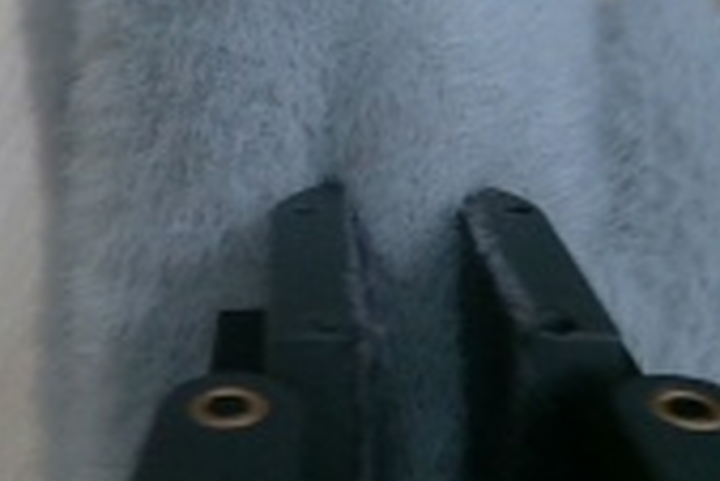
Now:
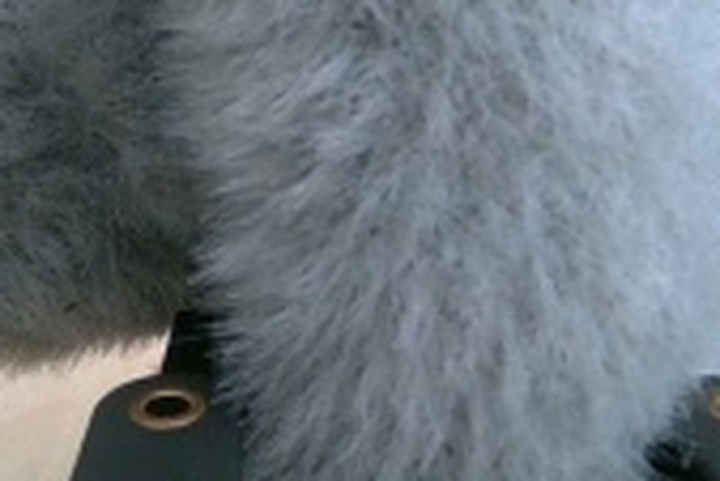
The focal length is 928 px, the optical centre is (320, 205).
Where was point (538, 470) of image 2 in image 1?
out of view
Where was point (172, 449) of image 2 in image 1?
on the gripper
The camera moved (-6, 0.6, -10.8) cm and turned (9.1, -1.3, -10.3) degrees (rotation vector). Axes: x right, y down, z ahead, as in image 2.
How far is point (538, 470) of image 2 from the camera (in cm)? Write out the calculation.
Match in image 1: out of view, so can't triangulate
Depth by eye: about 6.9 cm
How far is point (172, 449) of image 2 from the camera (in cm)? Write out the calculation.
Match in image 1: it moves with the camera, so can't triangulate
Depth by eye: about 7.0 cm
